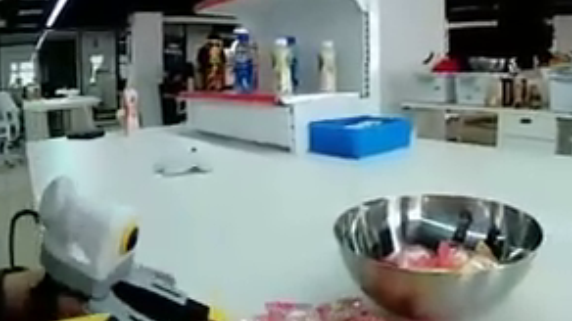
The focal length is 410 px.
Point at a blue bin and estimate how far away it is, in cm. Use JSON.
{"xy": [359, 136], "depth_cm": 110.7}
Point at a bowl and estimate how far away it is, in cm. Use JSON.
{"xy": [437, 251], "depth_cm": 41.1}
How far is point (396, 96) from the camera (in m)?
3.269
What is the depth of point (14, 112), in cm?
460.5
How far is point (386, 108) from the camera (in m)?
3.184
